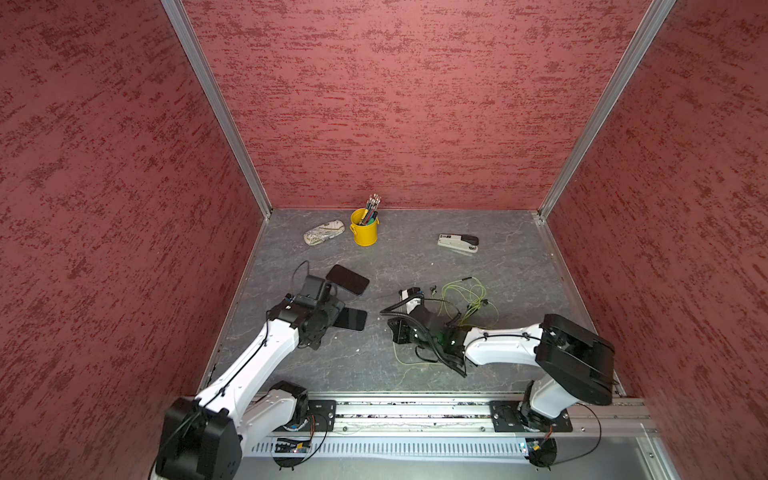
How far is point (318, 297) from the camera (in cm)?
66.8
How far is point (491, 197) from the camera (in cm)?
121.8
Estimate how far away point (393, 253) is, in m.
1.103
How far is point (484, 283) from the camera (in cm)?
101.7
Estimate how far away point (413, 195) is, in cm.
120.8
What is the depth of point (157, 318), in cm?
69.0
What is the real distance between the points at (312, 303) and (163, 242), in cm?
41.1
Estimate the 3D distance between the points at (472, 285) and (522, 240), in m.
0.316
